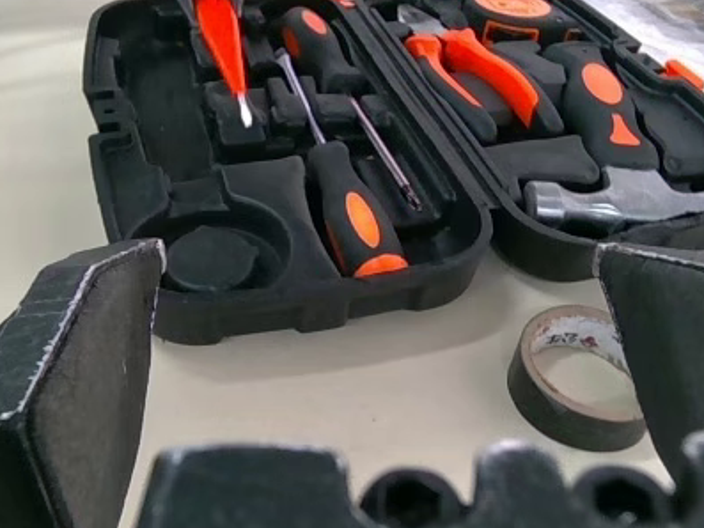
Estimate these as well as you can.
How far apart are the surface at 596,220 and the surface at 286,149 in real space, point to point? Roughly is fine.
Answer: Approximately 137 millimetres.
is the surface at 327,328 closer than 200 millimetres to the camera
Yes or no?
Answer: No.
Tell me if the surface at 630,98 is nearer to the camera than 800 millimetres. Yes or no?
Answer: Yes.
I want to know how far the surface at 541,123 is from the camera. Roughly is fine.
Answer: Approximately 335 millimetres.
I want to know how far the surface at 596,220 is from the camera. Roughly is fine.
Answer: Approximately 287 millimetres.
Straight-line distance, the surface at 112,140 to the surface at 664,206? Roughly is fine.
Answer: Approximately 227 millimetres.
